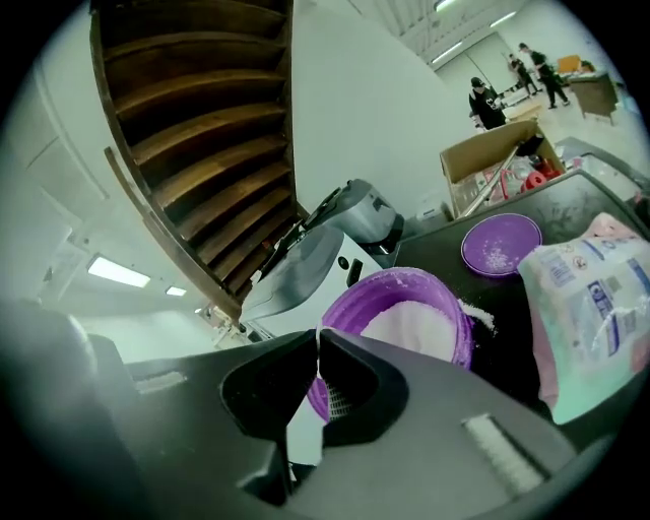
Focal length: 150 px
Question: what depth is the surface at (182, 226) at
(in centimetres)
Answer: about 81.7 centimetres

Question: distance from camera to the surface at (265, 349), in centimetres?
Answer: about 7.2 centimetres

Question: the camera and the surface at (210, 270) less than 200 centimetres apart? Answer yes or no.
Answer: yes

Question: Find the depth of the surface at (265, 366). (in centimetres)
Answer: about 6.1 centimetres

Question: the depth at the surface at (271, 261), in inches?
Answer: about 22.5 inches

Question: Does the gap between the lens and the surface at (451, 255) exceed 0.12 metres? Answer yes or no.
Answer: yes

